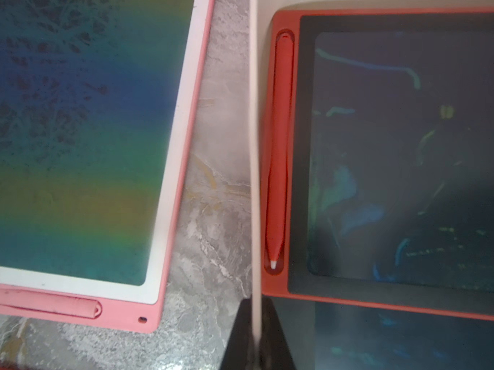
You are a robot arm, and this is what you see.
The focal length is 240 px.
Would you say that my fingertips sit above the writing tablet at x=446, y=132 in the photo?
no
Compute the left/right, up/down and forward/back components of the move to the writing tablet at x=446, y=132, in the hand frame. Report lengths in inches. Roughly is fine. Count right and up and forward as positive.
[4, 2, 3]
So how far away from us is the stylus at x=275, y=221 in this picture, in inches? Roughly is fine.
5
